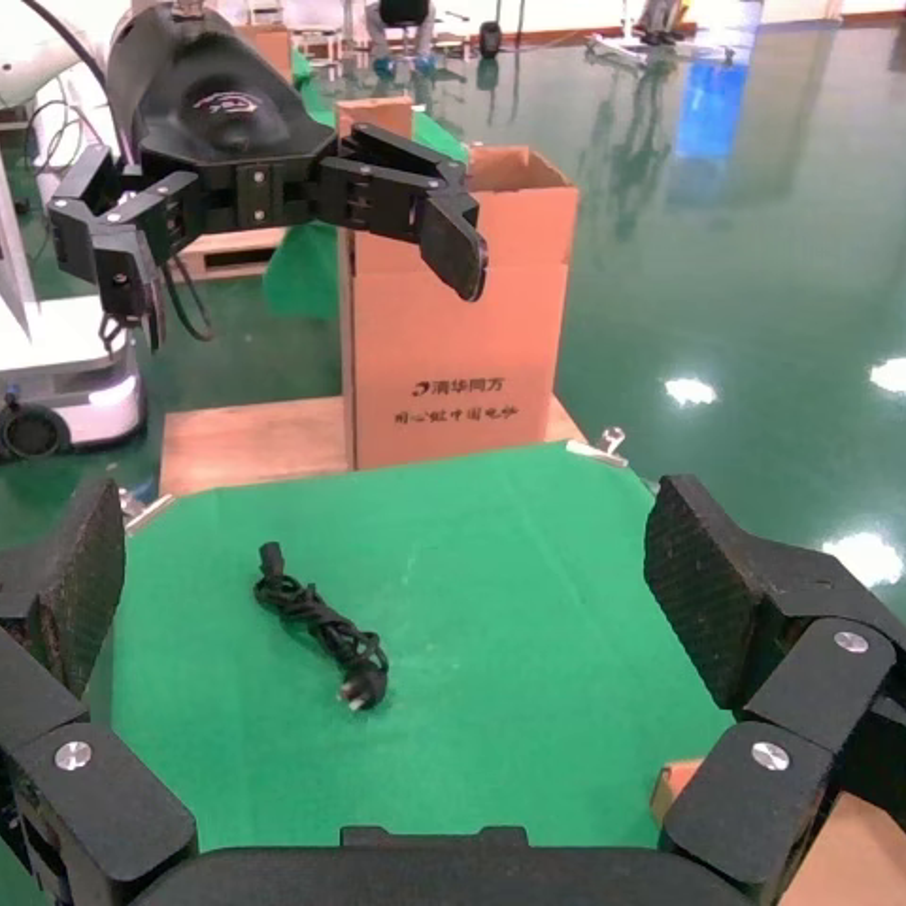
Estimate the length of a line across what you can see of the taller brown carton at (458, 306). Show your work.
True size ≈ 40.7 cm
Edge pixels: (343, 310), (564, 303)
Size in pixels = sqrt((564 - 343)^2 + (310 - 303)^2) = 221 px
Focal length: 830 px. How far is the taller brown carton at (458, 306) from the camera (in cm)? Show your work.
Distance = focal length * true size / size in pixels = 830 * 40.7 / 221 = 152.9 cm
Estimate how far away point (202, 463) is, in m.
2.175
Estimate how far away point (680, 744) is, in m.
0.645
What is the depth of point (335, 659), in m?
0.741
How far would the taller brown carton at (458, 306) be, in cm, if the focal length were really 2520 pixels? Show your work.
Distance = focal length * true size / size in pixels = 2520 * 40.7 / 221 = 464.1 cm
